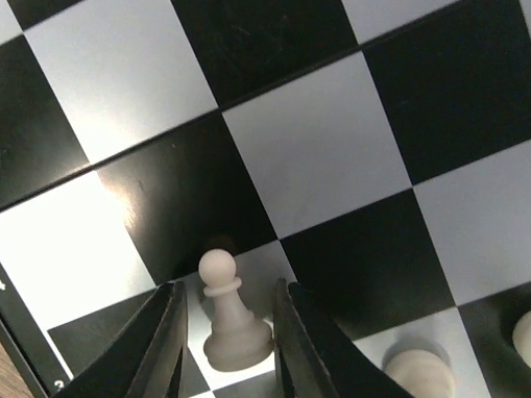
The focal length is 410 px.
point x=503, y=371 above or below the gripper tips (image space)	Below.
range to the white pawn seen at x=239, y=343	86 millimetres.
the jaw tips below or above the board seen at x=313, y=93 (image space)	Below.
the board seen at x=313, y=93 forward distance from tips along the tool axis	12 millimetres.
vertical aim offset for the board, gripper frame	48 millimetres up.
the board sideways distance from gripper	17 millimetres right.
